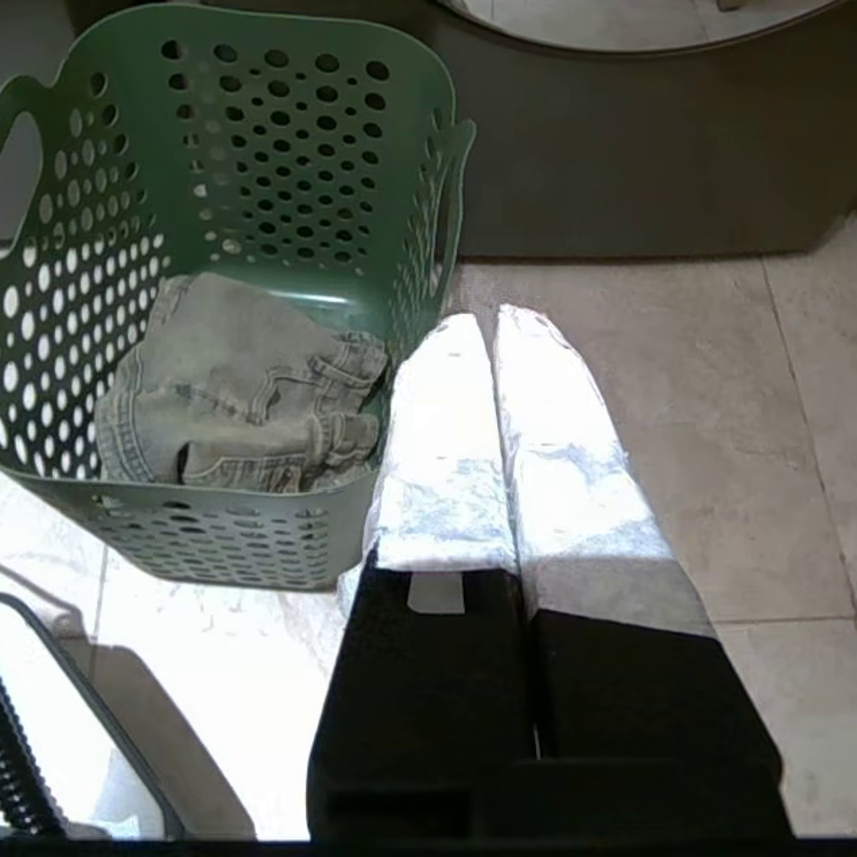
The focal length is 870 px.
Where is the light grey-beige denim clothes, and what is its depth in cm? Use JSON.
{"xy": [239, 407], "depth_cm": 68.5}
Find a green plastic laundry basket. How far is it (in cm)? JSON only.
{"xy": [89, 291], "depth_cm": 65.6}
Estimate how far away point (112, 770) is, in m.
0.455
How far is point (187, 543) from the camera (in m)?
0.588
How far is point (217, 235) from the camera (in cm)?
81.4
